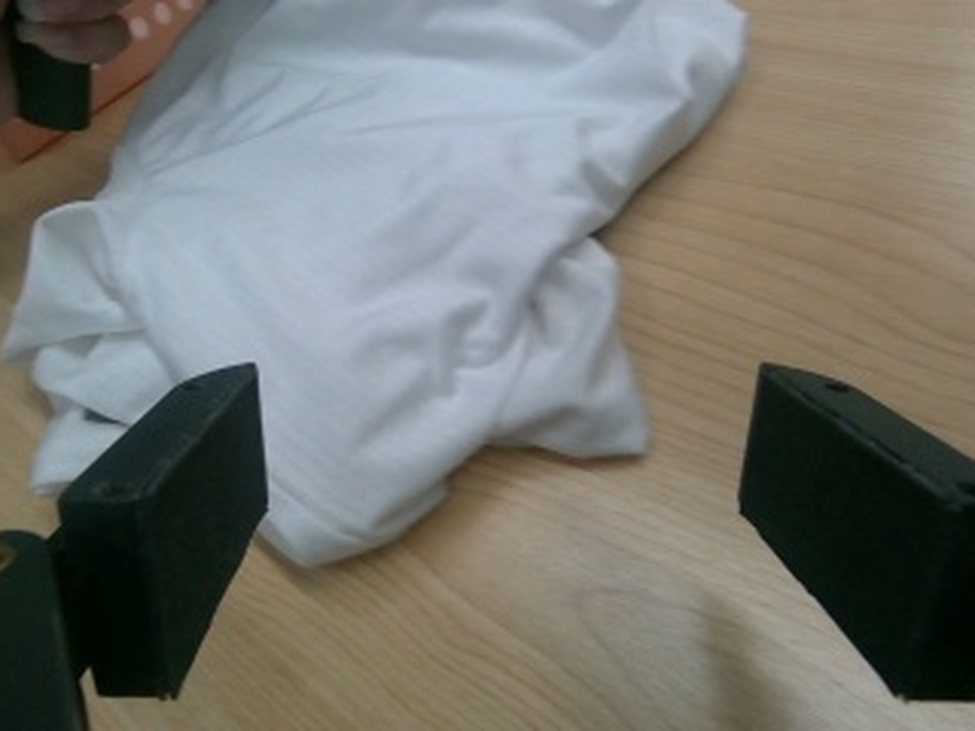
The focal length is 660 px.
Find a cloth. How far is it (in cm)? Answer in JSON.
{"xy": [382, 159], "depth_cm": 18.3}
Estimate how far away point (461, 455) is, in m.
0.143
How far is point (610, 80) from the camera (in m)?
0.192
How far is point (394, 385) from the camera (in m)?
0.148
